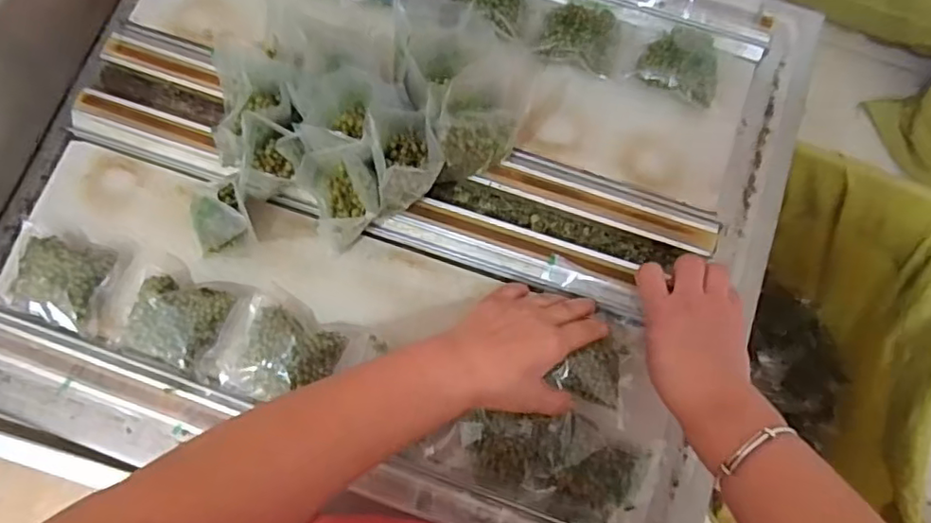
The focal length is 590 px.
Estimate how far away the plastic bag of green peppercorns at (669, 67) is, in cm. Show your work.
Edge pixels: (637, 58), (715, 91)
Actual span ≈ 7.9 cm
Apparent span = √((715 − 637)² + (91 − 58)²) = 85 px
Depth = focal length × actual span / apparent span = 590 × 7.9 / 85 = 54.8 cm
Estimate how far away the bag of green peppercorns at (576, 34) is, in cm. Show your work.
Edge pixels: (542, 23), (615, 45)
Actual span ≈ 7.2 cm
Apparent span = √((615 − 542)² + (45 − 23)²) = 76 px
Depth = focal length × actual span / apparent span = 590 × 7.2 / 76 = 55.9 cm
